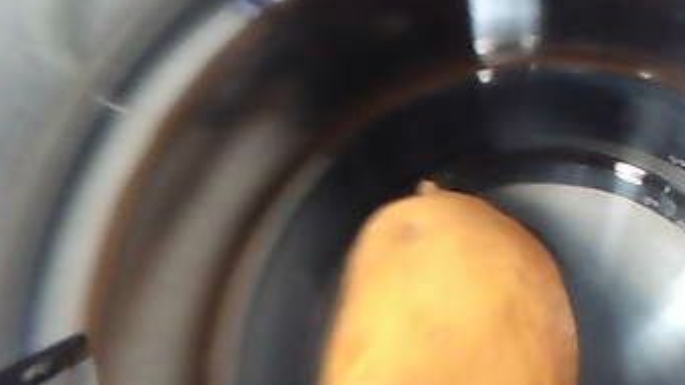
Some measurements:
Query: How far are the gripper fingertips from the potato seen at column 448, row 377 (centimetres)?
Result: ~6cm.
